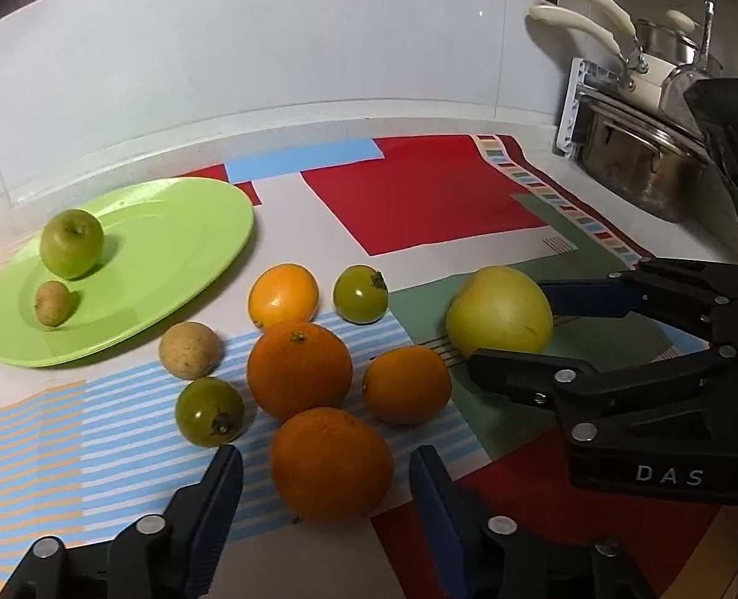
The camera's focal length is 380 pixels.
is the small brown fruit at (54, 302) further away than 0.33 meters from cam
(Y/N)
N
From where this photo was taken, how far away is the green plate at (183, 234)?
0.245 meters
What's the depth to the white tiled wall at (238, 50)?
0.288 meters
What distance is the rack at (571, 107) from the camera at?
0.448 meters
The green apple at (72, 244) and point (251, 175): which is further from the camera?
point (251, 175)
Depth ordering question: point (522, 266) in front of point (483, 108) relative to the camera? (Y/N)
Y
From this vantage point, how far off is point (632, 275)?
0.149 meters
